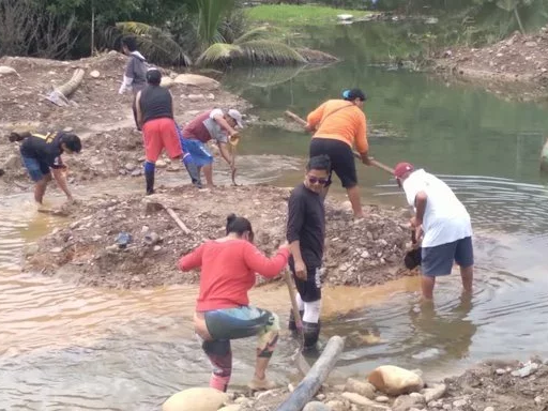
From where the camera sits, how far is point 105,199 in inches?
433

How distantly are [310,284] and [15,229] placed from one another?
16.3 feet

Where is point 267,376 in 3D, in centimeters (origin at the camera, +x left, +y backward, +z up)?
(5, -667, -131)

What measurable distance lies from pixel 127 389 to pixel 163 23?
24119 mm

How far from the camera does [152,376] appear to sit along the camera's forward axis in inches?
264

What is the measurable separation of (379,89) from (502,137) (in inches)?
321

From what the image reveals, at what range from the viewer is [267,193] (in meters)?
10.3

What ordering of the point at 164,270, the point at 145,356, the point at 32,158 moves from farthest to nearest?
1. the point at 32,158
2. the point at 164,270
3. the point at 145,356

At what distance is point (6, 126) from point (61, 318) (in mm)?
8625

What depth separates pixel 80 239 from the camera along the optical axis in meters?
9.24

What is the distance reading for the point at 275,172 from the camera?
45.3 feet

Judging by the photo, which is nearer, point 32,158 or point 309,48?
point 32,158

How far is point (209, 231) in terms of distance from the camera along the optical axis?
919 cm

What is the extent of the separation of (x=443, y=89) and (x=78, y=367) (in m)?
19.1

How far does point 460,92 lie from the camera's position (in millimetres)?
23597

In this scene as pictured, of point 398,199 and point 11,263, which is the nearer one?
point 11,263

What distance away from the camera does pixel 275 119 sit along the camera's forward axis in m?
19.3

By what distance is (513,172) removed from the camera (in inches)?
540

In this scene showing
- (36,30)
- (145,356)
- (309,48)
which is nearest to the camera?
(145,356)

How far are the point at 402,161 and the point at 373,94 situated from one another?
9026 millimetres

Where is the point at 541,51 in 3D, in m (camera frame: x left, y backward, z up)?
(-8.31, -26.82, 4.78)

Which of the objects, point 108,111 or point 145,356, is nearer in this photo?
point 145,356

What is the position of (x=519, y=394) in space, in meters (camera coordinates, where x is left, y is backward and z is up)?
(-1.62, -5.69, -1.25)
